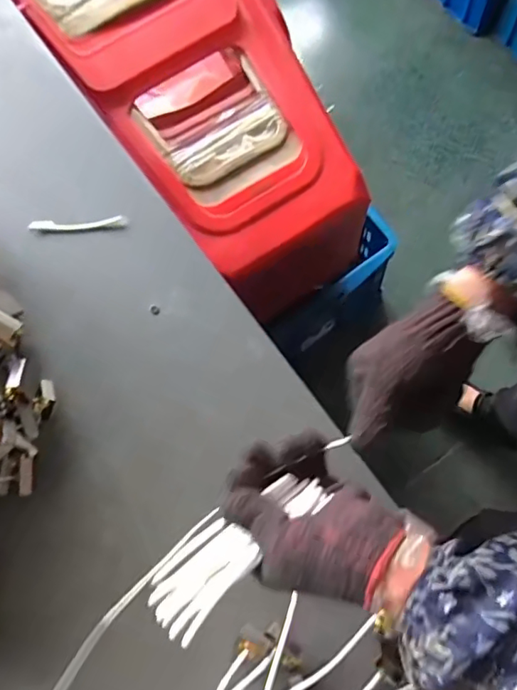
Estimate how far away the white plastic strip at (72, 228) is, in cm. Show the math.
Endpoints: (28, 228), (128, 222)
Actual size ≈ 10.7 cm
Size in the image = √((128 - 28)² + (228 - 222)²) = 100 px
Focal length ≈ 540 px
Distance = focal length × actual size / size in the image = 540 × 10.7 / 100 = 57.8 cm
